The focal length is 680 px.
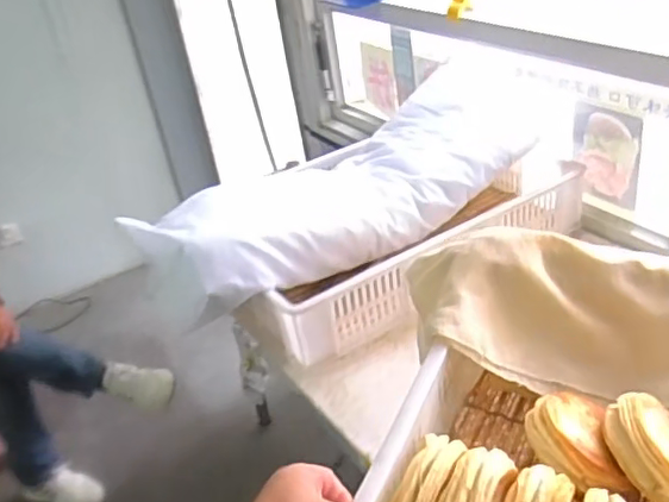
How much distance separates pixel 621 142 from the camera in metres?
1.15

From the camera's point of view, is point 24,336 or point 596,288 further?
point 24,336

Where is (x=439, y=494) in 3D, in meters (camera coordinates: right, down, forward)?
(0.081, 0.186, 0.515)

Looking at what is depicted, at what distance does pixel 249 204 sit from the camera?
1090mm

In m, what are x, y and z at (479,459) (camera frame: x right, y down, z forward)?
(0.115, 0.166, 0.533)

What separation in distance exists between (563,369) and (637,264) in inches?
5.16

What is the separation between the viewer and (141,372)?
1915 millimetres

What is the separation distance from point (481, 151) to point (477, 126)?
0.160ft

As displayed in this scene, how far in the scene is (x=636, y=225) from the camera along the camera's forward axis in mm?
1177

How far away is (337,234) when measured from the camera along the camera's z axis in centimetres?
104.2

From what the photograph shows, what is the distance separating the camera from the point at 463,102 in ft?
4.15

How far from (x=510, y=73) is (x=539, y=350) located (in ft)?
2.63

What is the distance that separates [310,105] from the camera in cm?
206.9

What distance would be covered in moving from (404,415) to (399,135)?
80.8cm

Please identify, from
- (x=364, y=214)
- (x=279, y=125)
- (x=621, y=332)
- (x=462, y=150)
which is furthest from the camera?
(x=279, y=125)

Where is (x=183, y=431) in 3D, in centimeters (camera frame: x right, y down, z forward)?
(-50.5, 60.5, 228.1)

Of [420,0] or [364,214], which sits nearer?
[364,214]

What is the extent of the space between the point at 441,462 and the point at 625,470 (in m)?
0.15

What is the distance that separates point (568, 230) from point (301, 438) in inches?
54.40

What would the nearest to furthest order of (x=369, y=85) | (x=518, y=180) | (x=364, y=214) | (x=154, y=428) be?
(x=364, y=214), (x=518, y=180), (x=369, y=85), (x=154, y=428)

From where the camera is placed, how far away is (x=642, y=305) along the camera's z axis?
2.150 feet

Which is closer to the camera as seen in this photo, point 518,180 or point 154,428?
point 518,180

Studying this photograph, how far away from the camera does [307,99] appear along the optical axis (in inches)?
81.47
